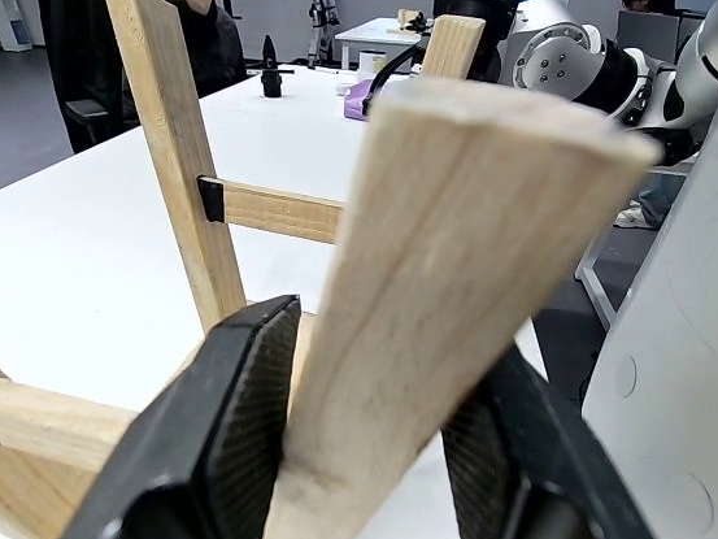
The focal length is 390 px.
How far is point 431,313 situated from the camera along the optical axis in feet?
0.197

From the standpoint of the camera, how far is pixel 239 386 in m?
0.060

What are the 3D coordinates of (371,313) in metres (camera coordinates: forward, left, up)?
(0.062, -0.002, -0.007)

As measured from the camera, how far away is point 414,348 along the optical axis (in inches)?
2.44

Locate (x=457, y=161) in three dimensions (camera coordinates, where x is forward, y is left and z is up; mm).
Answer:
(56, -14, 15)

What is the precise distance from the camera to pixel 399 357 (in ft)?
0.207

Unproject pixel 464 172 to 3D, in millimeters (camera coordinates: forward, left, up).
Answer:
(56, -15, 14)

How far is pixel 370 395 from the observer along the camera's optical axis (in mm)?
67

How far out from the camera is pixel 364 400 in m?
0.067

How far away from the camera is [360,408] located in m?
0.068

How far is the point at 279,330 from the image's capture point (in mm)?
72

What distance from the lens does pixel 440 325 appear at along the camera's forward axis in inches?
2.36
